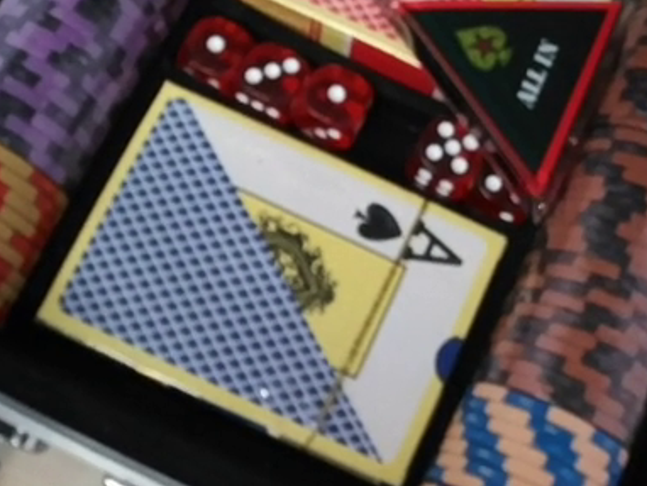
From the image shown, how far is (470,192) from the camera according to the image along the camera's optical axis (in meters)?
0.214

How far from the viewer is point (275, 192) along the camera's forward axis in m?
0.200

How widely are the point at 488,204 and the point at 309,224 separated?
47 mm

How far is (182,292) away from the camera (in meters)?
0.192

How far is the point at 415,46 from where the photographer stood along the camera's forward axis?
209 mm

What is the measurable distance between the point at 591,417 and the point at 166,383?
9.2 cm

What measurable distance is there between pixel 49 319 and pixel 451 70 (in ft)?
0.363

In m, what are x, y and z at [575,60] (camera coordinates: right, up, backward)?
(0.062, 0.046, -0.209)

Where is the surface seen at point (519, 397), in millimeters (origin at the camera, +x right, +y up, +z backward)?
(41, -32, -178)

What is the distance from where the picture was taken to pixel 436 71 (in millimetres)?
207

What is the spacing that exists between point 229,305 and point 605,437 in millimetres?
87

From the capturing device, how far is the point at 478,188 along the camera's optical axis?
0.212 meters

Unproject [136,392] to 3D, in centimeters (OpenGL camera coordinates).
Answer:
(-4.1, -3.3, -18.7)

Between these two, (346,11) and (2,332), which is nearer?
(2,332)

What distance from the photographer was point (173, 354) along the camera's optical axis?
0.619 ft

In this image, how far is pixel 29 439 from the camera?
0.583 ft

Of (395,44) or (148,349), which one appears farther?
(395,44)

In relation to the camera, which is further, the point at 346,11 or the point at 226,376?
the point at 346,11

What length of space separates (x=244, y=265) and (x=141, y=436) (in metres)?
0.045

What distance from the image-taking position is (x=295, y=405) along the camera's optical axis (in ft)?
0.615

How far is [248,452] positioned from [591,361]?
7.6 centimetres
